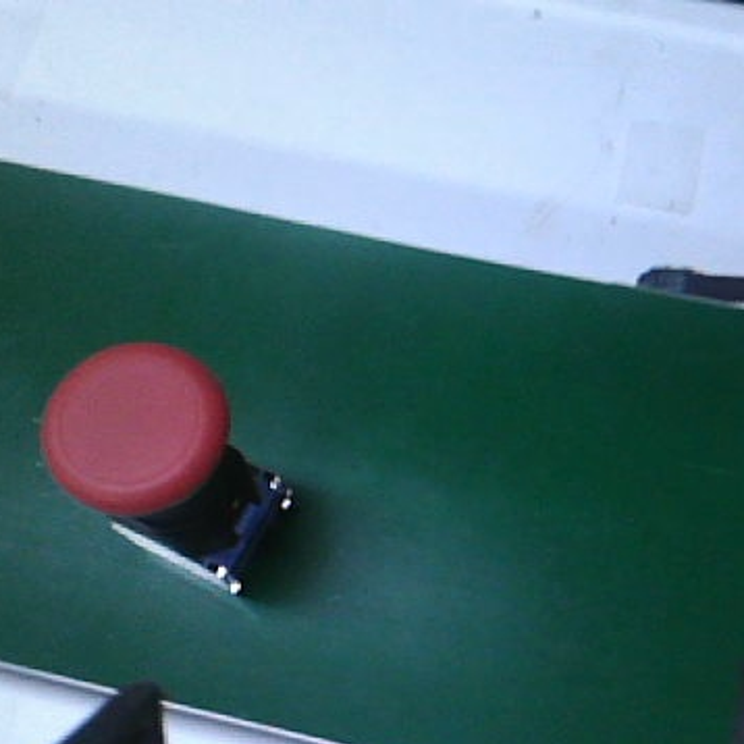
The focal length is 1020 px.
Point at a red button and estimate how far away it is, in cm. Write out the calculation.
Pixel: (134, 431)
Endpoints: (42, 429), (227, 429)
Span in the image = 227 − 42 = 185 px
Physical span ≈ 3.7 cm
Depth = focal length × physical span ÷ span in the image = 1020 × 3.7 ÷ 185 = 20.4 cm
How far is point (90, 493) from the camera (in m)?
0.20
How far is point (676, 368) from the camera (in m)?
0.29
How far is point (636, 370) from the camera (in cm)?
29.3
